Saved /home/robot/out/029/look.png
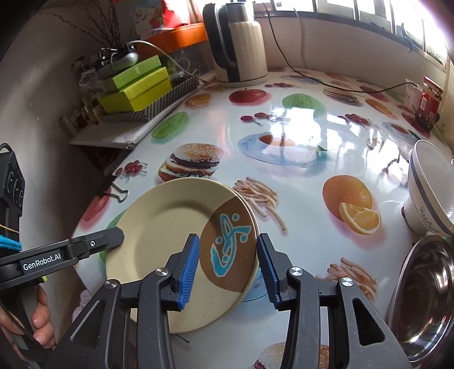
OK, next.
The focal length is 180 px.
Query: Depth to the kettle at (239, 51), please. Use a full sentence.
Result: The z-distance from the camera to the kettle at (239, 51) is 30.8 cm.
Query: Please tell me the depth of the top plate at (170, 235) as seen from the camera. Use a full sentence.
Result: Looking through the camera, the top plate at (170, 235) is about 15.4 cm away.
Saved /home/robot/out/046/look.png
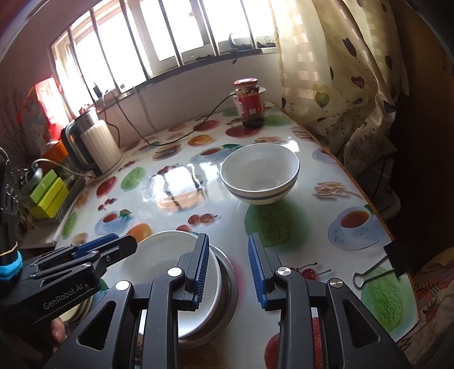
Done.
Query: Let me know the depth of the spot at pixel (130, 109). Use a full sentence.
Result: The z-distance from the camera to the spot at pixel (130, 109) is 58.2 cm.
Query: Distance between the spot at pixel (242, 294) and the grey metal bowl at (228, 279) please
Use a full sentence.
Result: Between the spot at pixel (242, 294) and the grey metal bowl at (228, 279), the distance is 4.1 cm.
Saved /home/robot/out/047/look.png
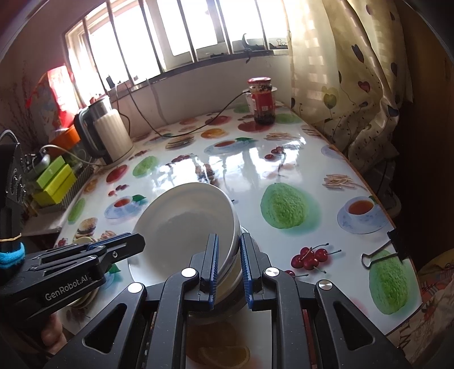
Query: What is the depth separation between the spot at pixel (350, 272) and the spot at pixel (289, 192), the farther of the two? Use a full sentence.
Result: With the spot at pixel (350, 272) set to zero depth, the spot at pixel (289, 192) sits at 11.6 cm.
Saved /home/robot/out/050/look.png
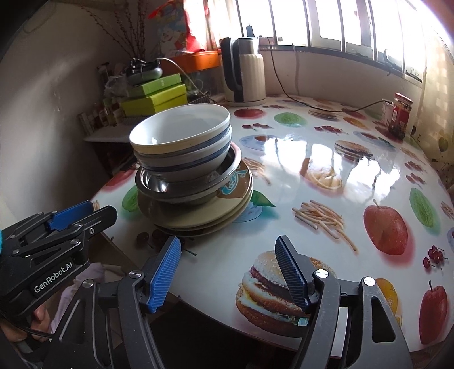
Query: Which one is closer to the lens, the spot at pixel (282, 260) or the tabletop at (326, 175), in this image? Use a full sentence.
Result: In the comparison between the spot at pixel (282, 260) and the tabletop at (326, 175), the closer to the camera is the spot at pixel (282, 260).
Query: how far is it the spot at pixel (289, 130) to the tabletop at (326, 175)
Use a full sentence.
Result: Measured point to point, the spot at pixel (289, 130) and the tabletop at (326, 175) are 16.6 cm apart.
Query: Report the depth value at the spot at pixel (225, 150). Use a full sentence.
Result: The distance from the camera to the spot at pixel (225, 150) comes out to 16.9 cm.
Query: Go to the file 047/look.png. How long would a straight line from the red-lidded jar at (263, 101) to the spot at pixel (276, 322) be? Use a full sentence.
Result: A string stretched from the red-lidded jar at (263, 101) to the spot at pixel (276, 322) would measure 48.8 cm.
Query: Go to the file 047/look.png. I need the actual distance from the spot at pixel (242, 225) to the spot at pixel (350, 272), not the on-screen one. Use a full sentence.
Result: The distance from the spot at pixel (242, 225) to the spot at pixel (350, 272) is 16.3 cm.
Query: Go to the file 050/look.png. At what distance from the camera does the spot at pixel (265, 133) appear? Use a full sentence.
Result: The spot at pixel (265, 133) lies at roughly 35.8 cm from the camera.
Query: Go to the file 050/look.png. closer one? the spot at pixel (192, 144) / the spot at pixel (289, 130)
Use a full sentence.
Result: Checking the spot at pixel (192, 144) against the spot at pixel (289, 130), the one with less depth is the spot at pixel (192, 144).
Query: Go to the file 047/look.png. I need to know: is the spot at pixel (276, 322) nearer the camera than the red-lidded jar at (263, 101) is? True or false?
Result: True.
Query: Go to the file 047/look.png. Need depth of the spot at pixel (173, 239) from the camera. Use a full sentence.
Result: In camera coordinates, the spot at pixel (173, 239) has a depth of 16.2 cm.
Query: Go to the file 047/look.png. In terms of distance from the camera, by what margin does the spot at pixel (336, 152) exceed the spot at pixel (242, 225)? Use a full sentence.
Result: Subtracting the depth of the spot at pixel (242, 225) from that of the spot at pixel (336, 152) gives 7.1 cm.
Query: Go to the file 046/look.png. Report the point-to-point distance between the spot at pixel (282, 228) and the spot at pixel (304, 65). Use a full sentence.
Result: The distance of the spot at pixel (282, 228) from the spot at pixel (304, 65) is about 48.5 cm.
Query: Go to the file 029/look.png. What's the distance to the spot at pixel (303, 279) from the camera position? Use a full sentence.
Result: From the lens, the spot at pixel (303, 279) is about 6.8 cm away.
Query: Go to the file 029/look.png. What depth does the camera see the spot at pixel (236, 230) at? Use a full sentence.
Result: The depth of the spot at pixel (236, 230) is 13.6 cm.
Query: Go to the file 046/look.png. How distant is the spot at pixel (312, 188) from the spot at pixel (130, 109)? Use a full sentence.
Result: From the spot at pixel (130, 109) to the spot at pixel (312, 188) it is 71.1 cm.
